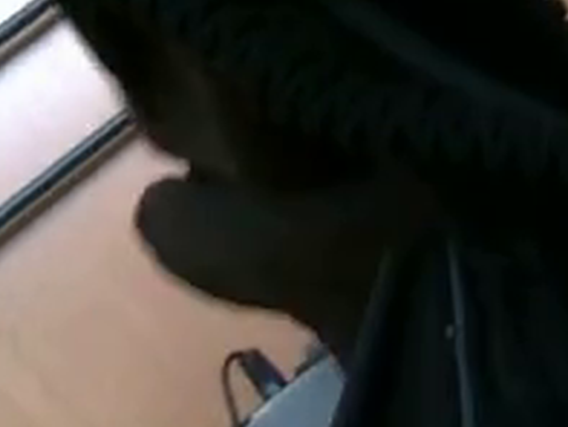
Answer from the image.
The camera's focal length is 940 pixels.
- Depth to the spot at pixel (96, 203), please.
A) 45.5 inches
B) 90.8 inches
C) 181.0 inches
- A) 45.5 inches
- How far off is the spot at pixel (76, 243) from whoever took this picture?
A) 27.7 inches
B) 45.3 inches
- B) 45.3 inches
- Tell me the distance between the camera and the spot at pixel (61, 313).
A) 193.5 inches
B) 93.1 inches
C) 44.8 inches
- C) 44.8 inches
